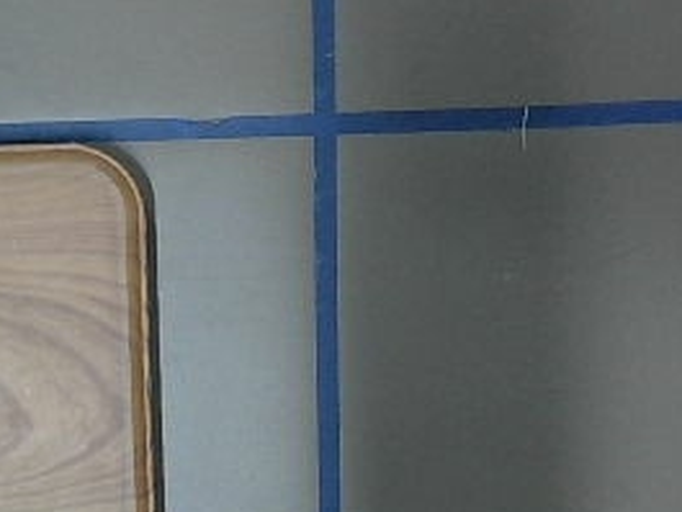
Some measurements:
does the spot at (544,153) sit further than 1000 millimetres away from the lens no
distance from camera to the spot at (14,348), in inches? 21.0 inches
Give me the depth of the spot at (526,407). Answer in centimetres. 55.8 centimetres
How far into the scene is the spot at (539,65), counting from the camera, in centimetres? 54.0 centimetres
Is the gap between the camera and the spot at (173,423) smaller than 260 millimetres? no
